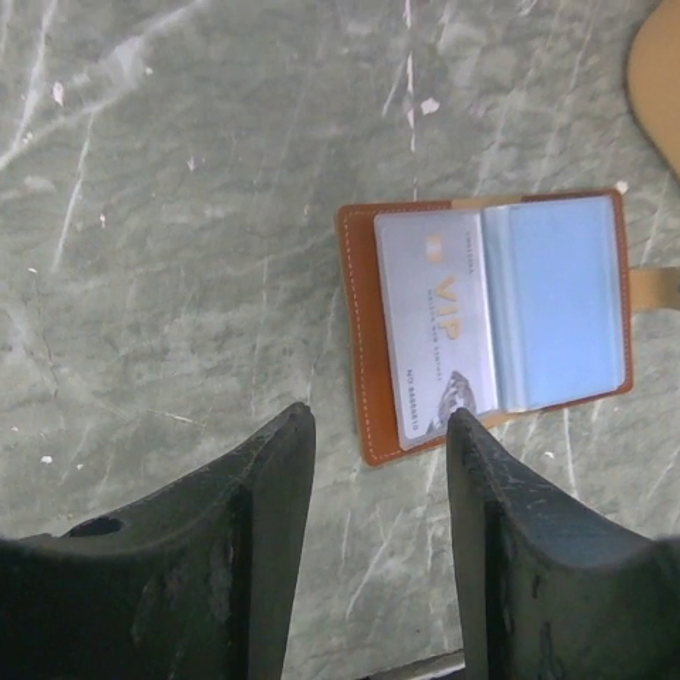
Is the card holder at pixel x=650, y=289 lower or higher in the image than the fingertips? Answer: Higher.
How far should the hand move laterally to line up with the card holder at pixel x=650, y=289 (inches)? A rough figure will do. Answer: 5 to the right
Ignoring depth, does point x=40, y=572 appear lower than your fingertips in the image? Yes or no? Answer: Yes.
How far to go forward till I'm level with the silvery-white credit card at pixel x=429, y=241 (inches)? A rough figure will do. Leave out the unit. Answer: 4
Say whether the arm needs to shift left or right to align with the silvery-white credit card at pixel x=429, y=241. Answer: right
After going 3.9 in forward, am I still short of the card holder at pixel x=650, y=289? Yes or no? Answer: Yes.
